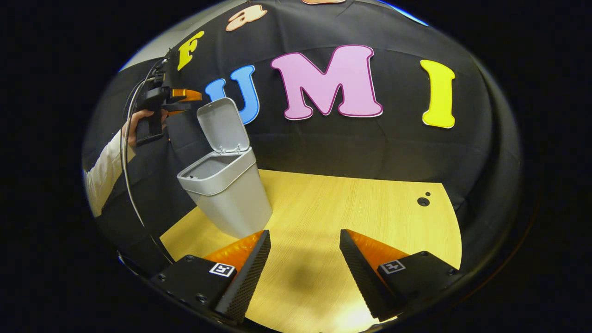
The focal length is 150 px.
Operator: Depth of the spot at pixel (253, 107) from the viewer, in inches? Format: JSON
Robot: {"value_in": 22}
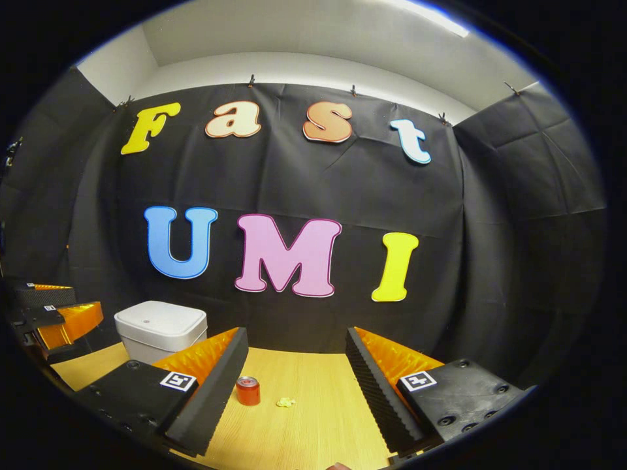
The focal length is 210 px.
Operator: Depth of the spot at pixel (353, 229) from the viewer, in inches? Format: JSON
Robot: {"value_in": 28}
